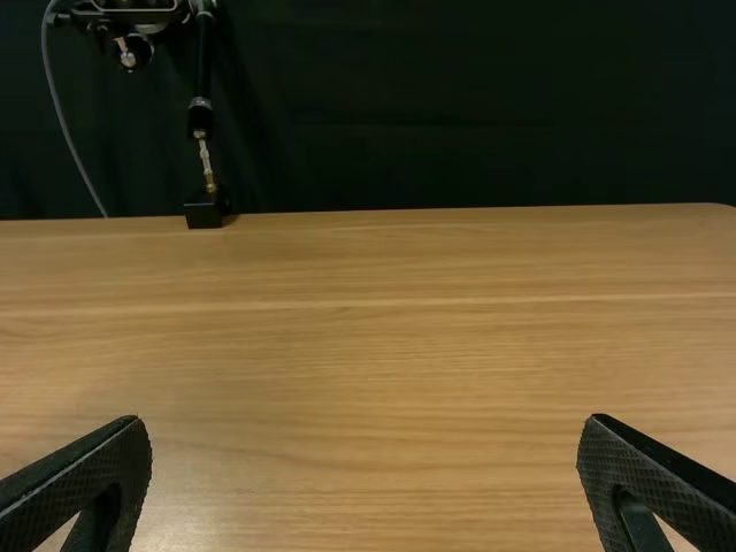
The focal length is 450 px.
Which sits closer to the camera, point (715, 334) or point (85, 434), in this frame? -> Point (85, 434) is the nearer one.
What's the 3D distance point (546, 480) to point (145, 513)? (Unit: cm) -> That's roughly 22.8 cm.
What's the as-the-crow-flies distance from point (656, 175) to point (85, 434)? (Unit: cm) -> Just about 78.8 cm.
